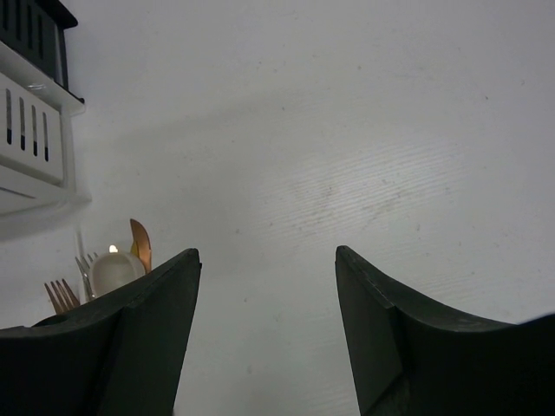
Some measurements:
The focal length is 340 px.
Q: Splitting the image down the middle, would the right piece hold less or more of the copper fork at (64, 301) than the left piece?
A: Less
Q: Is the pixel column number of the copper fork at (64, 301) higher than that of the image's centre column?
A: No
